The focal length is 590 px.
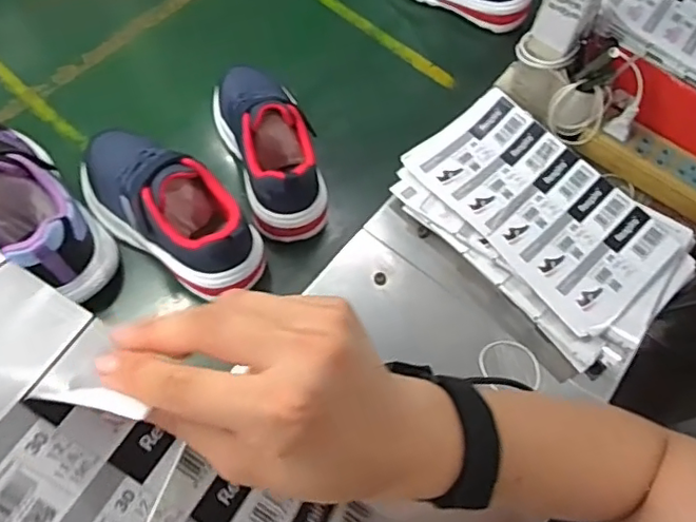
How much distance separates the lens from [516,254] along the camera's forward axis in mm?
535

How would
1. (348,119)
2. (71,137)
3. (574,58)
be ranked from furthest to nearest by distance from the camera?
(348,119) → (71,137) → (574,58)

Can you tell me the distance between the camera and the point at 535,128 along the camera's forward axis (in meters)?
0.59

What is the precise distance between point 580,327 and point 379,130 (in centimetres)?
33.5

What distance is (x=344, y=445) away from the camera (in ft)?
0.78

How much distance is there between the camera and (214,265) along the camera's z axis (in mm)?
507

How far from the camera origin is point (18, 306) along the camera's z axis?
25.3cm

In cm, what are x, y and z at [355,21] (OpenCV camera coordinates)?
(1.1, -30.2, 71.7)

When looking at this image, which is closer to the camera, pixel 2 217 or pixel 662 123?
pixel 2 217

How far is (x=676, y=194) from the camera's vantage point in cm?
57.8

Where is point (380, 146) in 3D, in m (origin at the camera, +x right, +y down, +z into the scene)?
(0.040, -0.142, 0.710)

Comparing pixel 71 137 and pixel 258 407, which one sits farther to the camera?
pixel 71 137

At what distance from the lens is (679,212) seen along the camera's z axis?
588 mm

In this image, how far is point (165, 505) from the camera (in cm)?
26.8

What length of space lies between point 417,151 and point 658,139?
26.0 cm

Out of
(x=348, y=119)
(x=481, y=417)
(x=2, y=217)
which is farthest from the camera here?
(x=348, y=119)

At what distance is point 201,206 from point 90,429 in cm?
31.6

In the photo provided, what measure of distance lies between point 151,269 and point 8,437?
36.4cm

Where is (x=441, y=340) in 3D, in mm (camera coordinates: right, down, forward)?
(85, 69, 534)

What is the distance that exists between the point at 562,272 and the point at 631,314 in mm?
70

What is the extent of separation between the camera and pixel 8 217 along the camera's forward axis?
20.38 inches

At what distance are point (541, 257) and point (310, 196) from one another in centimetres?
22.1

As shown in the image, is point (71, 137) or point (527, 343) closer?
point (527, 343)
